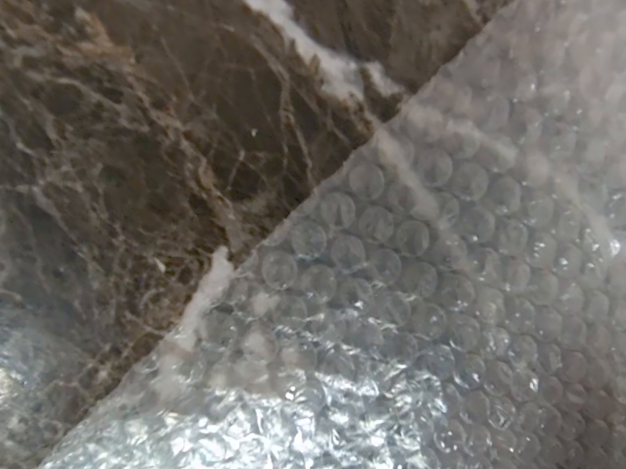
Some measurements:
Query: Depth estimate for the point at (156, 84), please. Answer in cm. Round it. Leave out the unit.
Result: 11
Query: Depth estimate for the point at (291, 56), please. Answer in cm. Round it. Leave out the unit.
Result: 12
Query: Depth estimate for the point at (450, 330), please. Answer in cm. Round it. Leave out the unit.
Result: 14
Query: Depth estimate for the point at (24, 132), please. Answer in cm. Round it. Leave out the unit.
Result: 11
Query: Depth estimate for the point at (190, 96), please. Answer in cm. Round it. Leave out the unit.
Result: 12
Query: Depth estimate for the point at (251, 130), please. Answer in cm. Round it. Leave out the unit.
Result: 12
